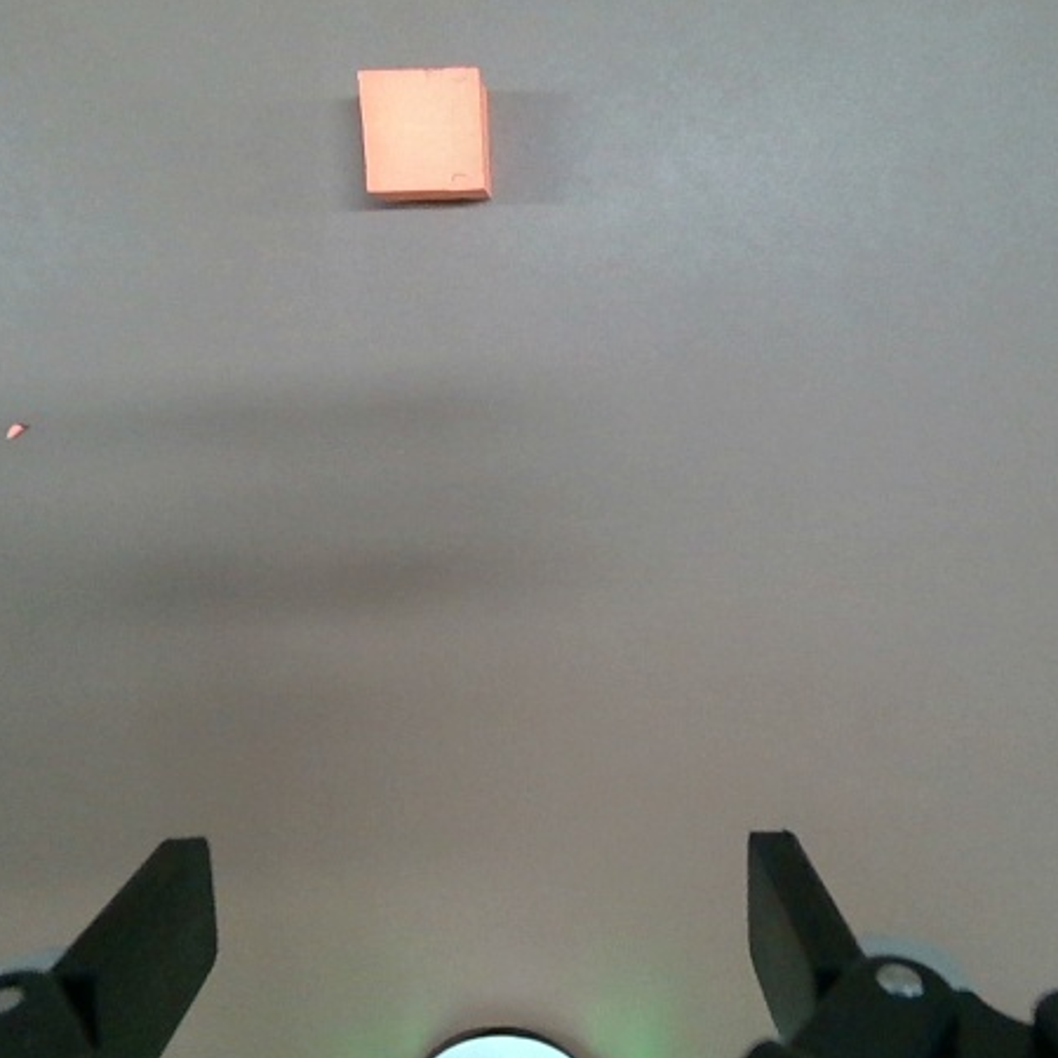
> Tell me the width of the orange block in the real world. [mm] No need to be exact.
65 millimeters.
> Work out how far the orange block is from the camera's viewpoint. [mm] No need to be exact.
476 millimeters.
